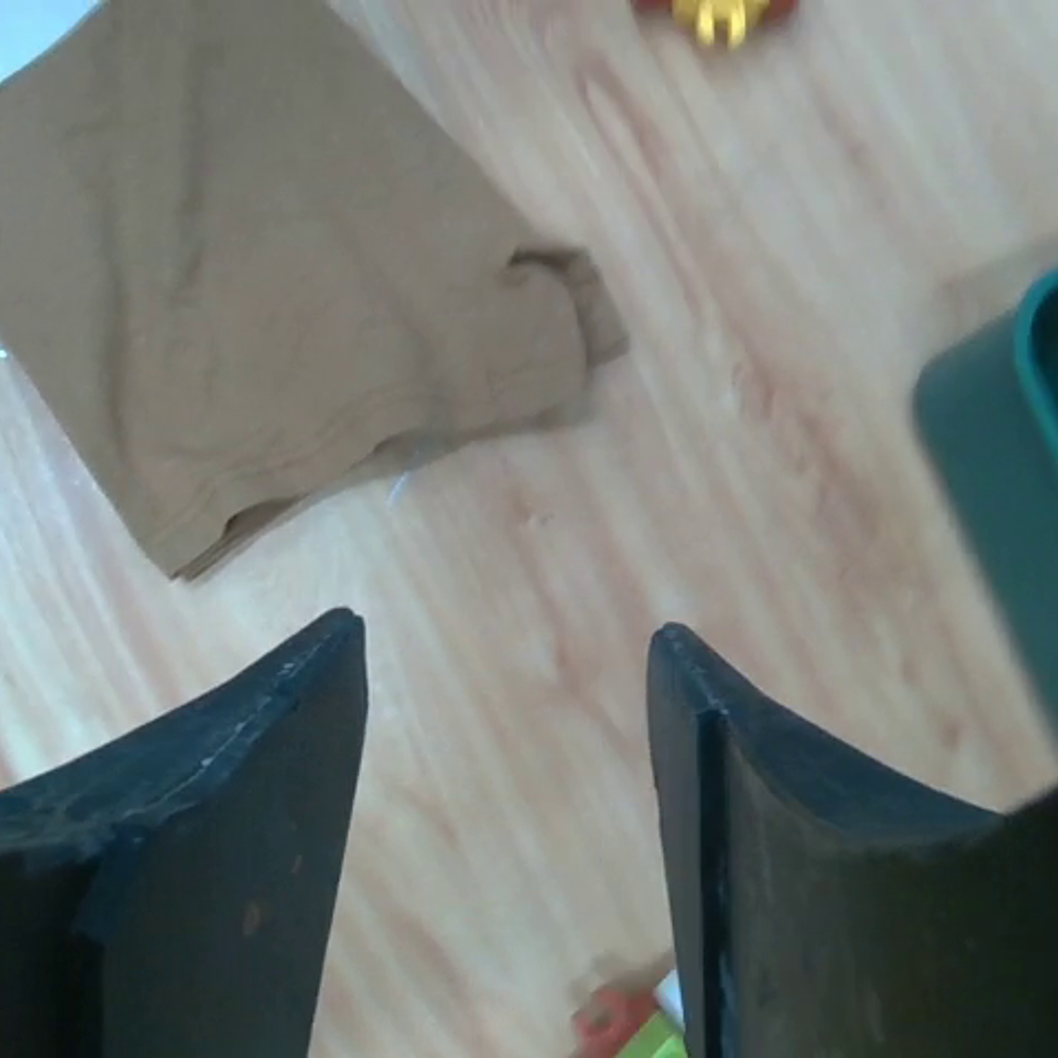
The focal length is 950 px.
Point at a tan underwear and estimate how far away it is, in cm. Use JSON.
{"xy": [250, 265], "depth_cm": 33.5}
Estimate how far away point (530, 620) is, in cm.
33.7
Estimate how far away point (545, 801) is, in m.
0.33
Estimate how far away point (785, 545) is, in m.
0.35
